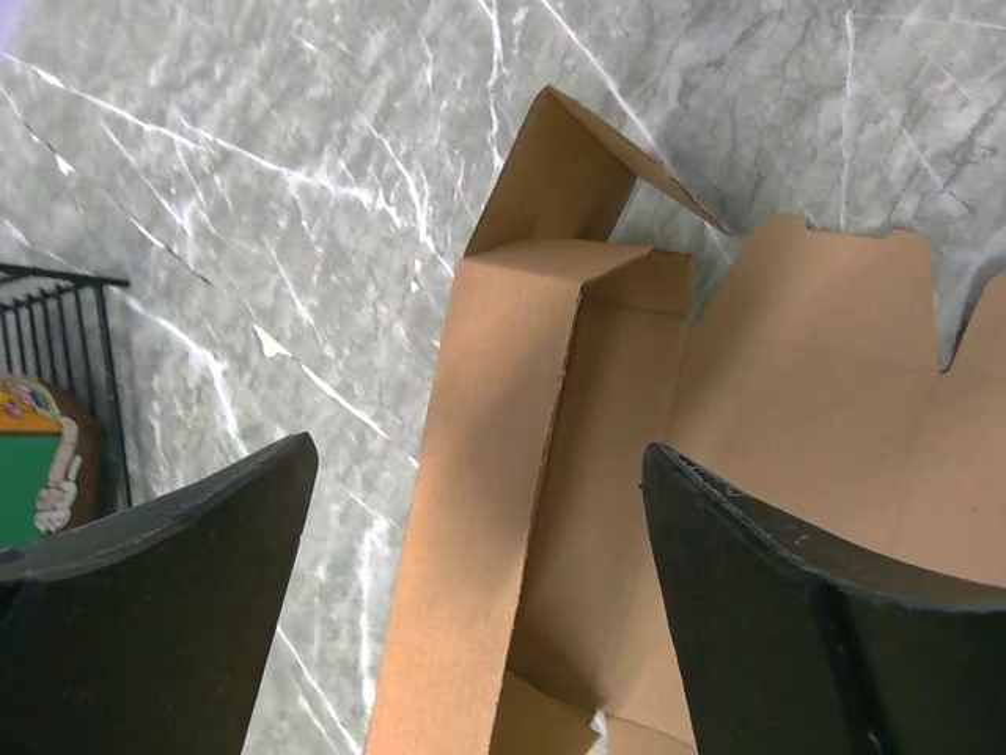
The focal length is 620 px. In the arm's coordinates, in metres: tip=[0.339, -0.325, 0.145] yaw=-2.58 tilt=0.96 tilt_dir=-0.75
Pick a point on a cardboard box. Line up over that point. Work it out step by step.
Cardboard box: at (805, 389)
Spot straight below the gripper: (512, 447)
Gap right in the image ≈ 0.086 m
Gap up in the image ≈ 0.019 m
Image right, in the arm's axes = (cos(yaw), sin(yaw)) = (cos(-2.58), sin(-2.58)) = (-0.846, -0.533)
Image up, in the arm's axes = (-sin(yaw), cos(yaw)) = (0.533, -0.846)
Move = gap right × image right + gap up × image up = 0.086 × (-0.846, -0.533) + 0.019 × (0.533, -0.846) = (-0.063, -0.062) m
Goal = tip + move = (0.339, -0.325) + (-0.063, -0.062) = (0.276, -0.387) m
Distance to move = √((-0.063)² + (-0.062)²) = 0.088 m
Lined up to begin with (within 0.02 m)? 0.088 ≥ 0.02, so no
